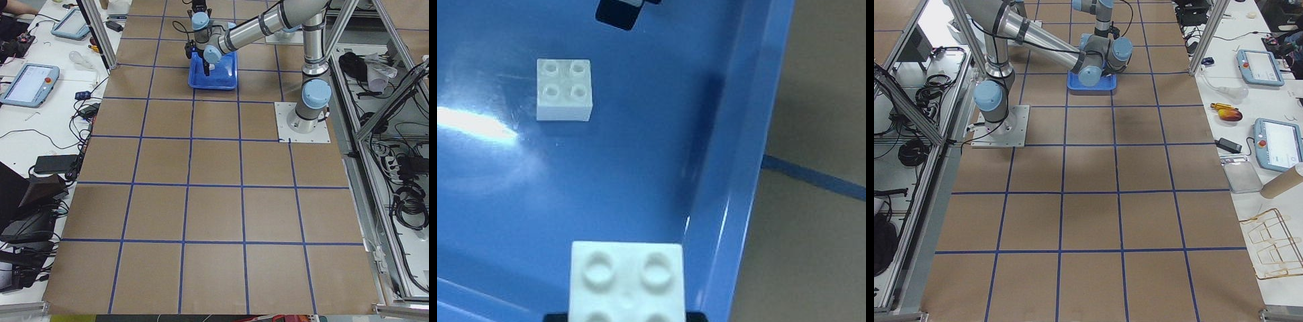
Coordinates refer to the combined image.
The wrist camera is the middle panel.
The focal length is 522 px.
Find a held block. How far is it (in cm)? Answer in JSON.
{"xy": [628, 314], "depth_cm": 14.1}
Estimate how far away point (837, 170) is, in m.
0.324
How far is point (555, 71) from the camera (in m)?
0.304
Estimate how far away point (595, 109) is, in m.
0.322
